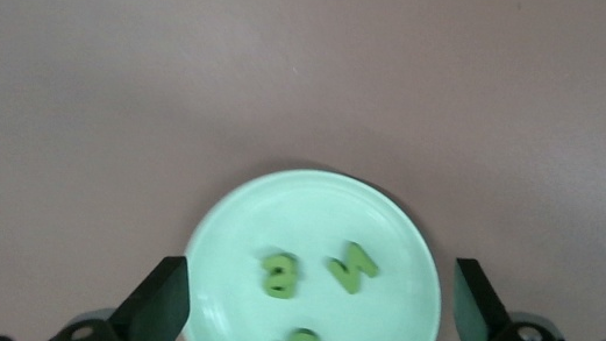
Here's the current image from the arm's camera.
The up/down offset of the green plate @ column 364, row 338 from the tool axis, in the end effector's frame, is 0.135 m down.
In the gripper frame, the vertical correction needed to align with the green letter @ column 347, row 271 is 0.081 m down.
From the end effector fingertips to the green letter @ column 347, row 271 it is 0.205 m.
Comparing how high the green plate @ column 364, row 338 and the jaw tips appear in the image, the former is lower.
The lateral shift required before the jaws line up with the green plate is 0.022 m to the right.
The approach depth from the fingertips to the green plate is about 0.185 m.
